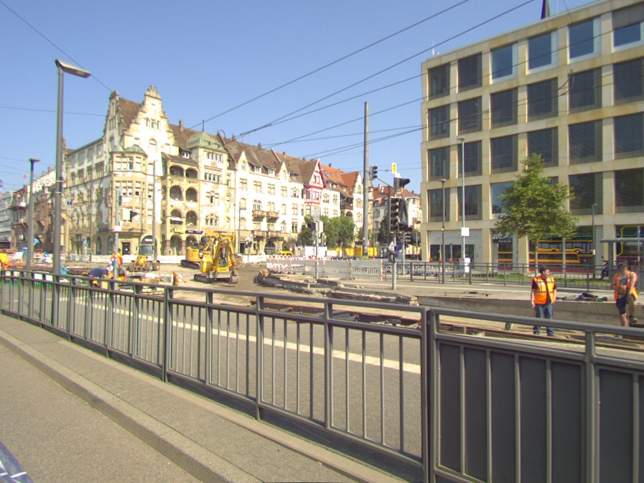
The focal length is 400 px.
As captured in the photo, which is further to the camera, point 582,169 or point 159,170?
point 159,170

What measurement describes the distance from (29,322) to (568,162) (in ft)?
112

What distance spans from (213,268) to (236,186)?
46094mm

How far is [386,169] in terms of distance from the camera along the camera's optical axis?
1749 cm

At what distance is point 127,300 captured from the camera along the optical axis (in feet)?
38.2

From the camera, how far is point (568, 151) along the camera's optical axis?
101ft

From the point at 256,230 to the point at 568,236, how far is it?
55.7 m

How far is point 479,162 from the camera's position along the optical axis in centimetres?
3501

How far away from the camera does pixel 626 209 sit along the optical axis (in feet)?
94.0

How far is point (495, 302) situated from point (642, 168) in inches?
926

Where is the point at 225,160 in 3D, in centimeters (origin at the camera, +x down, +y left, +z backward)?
(-1318, 1628, -6649)

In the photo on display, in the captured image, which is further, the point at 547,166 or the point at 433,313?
the point at 547,166

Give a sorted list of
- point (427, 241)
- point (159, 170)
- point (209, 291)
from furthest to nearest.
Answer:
1. point (159, 170)
2. point (427, 241)
3. point (209, 291)

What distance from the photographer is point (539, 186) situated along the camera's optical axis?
25.5 meters

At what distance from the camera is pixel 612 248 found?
79.2 ft

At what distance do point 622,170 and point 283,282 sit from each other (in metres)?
25.1

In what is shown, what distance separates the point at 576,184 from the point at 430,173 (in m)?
11.5

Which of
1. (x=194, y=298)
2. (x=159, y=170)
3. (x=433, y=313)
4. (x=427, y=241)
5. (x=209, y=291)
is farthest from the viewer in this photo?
(x=159, y=170)

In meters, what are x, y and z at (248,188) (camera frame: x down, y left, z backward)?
(-9.40, 13.49, -72.92)

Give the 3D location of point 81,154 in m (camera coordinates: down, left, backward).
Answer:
(-14.26, 40.63, -65.88)

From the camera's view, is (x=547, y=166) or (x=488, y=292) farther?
(x=547, y=166)

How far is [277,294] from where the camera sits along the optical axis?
63.8 ft

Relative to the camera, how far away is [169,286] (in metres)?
23.7
